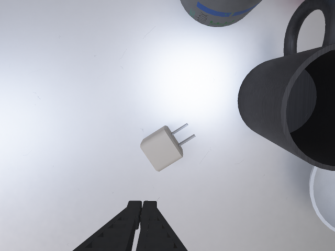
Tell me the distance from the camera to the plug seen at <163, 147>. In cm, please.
21.1
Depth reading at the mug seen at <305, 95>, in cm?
22.3
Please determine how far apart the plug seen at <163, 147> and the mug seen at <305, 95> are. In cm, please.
14.2
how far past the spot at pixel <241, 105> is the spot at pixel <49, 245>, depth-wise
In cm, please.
4.2
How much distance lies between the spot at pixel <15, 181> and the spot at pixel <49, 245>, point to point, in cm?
8.1
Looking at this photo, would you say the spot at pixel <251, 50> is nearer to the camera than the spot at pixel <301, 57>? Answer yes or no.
no
